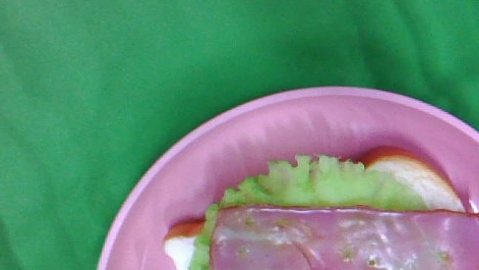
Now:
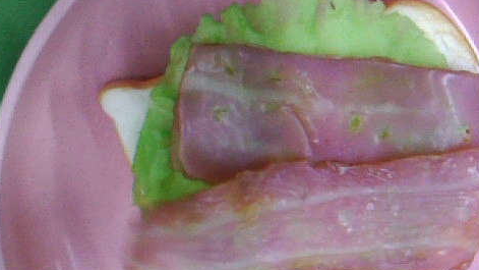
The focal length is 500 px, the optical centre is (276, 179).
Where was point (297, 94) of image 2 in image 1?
[299, 235]
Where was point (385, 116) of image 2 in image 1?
[371, 248]
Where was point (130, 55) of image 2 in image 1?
[186, 209]
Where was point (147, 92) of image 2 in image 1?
[193, 239]
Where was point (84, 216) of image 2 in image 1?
out of view
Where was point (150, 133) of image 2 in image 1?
[195, 268]
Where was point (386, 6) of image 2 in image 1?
[367, 165]
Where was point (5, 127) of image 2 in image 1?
out of view
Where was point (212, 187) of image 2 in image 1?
out of view
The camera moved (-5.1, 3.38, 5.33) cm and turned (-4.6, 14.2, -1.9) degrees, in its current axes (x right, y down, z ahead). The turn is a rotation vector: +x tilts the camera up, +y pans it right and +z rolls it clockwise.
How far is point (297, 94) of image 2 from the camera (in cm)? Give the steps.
Same point in image 1: (299, 235)
Lens distortion: small
With the camera's turn undone = (299, 235) rotated by (4.6, -14.2, 1.9) degrees = (173, 194)
Disparity in x = 173 - 297 = -124 px
Pixels from centre = 173 - 276 = -103 px
Depth = (focal length * move right - pixels from centre * move ahead) / disparity = (500 * (-5.1) - (-103) * 5.33) / (-124) = (-2550 - (-548.99)) / (-124) = -2001.01 / (-124) = 16.1 cm
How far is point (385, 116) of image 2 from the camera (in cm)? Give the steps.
Same point in image 1: (371, 248)
Lens distortion: small
With the camera's turn undone = (371, 248) rotated by (4.6, -14.2, 1.9) degrees = (244, 208)
Disparity in x = 244 - 385 = -141 px
Pixels from centre = 244 - 276 = -32 px
Depth = (focal length * move right - pixels from centre * move ahead) / disparity = (500 * (-5.1) - (-32) * 5.33) / (-141) = (-2550 - (-170.56)) / (-141) = -2379.44 / (-141) = 16.9 cm
